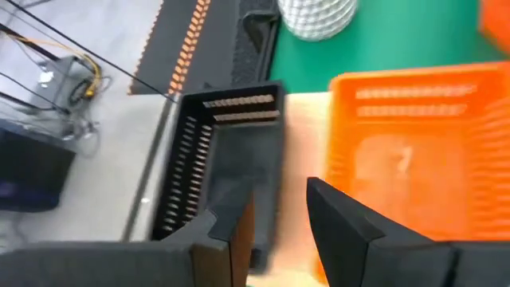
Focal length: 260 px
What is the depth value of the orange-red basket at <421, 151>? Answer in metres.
0.214 m
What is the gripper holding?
The gripper does not appear to be holding anything.
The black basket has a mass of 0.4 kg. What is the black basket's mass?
The black basket's mass is 0.4 kg.
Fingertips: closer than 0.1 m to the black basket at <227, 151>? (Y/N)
N
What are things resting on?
Table
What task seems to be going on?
The gripper seems to be working over a table with baskets, perhaps to move something into or out of one.
